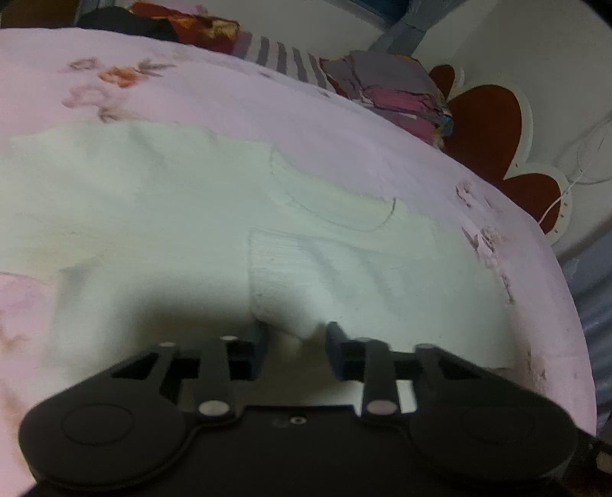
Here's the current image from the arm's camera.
Hey, which is nearer the camera, the pink floral bedsheet seen at (x=237, y=95) or pixel (x=295, y=213)? pixel (x=295, y=213)
What is the depth value of the ribbed sleeve cuff seen at (x=275, y=263)? 195 mm
I need to know which of the red-and-white heart headboard seen at (x=486, y=126) and the white knit garment seen at (x=191, y=213) is farther from the camera. the red-and-white heart headboard
Depth estimate for the striped cloth seen at (x=287, y=57), please. 1252 mm
